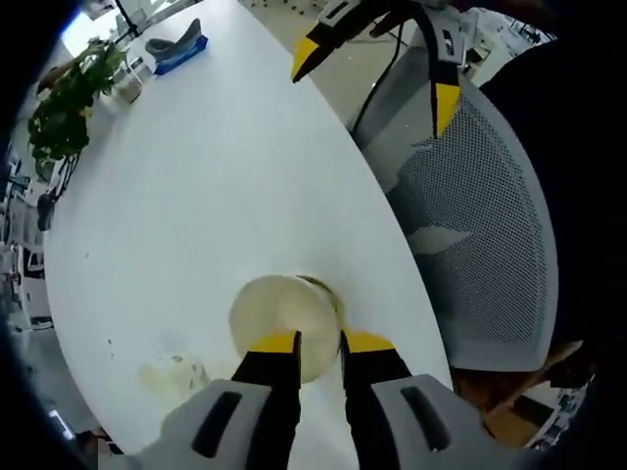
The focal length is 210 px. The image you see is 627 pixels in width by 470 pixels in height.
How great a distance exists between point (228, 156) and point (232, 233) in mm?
120

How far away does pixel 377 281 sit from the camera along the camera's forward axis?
257 mm

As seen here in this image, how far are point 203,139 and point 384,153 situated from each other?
11.44 inches

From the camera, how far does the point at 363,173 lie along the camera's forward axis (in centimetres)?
28.0

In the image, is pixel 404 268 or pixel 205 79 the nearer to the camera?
pixel 404 268

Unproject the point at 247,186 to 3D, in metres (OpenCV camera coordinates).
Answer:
(-0.099, -0.066, 0.270)

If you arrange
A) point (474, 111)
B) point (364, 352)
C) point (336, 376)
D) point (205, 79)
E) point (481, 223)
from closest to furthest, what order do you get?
point (364, 352) → point (474, 111) → point (481, 223) → point (336, 376) → point (205, 79)

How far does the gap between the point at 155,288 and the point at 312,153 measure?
0.319 m

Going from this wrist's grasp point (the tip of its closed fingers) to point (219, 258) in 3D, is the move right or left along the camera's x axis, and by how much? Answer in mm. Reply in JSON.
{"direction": "left", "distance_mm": 129}

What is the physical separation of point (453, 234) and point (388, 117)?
0.578 feet

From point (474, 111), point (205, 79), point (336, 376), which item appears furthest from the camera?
point (205, 79)

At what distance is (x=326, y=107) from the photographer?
11.73 inches

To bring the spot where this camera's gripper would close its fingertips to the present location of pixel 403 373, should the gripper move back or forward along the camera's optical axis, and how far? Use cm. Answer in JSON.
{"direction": "back", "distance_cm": 6.3}

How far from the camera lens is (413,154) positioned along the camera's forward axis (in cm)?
23.7

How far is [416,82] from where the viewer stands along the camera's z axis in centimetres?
17.9

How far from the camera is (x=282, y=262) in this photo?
0.838 feet

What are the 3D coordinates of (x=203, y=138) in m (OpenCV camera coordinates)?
(-0.194, -0.160, 0.281)

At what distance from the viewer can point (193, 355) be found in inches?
8.90

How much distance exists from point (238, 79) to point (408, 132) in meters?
0.338

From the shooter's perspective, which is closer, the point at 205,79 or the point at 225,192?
the point at 225,192

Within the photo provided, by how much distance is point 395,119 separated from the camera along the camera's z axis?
0.764 ft

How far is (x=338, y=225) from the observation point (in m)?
0.266

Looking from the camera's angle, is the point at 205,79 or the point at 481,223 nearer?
the point at 481,223

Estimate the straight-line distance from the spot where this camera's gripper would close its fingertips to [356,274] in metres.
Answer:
0.142

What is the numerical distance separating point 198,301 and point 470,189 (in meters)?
0.372

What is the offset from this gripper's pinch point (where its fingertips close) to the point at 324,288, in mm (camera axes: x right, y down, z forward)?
(10, 17, 128)

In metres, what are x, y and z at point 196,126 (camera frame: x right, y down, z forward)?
(-0.218, -0.191, 0.285)
